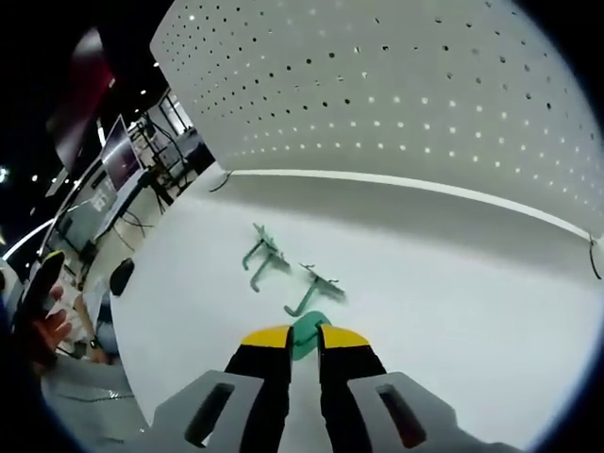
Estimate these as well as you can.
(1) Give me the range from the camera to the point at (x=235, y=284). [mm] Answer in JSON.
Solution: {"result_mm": 198}
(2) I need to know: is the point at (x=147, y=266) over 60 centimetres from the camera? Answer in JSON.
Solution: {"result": false}
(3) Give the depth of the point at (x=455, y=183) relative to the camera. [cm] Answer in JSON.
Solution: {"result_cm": 16.2}
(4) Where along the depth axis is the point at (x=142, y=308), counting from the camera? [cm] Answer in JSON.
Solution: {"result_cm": 22.8}
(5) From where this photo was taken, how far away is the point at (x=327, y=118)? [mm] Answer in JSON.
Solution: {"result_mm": 190}
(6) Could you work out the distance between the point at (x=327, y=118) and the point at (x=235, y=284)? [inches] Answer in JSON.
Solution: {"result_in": 8.0}
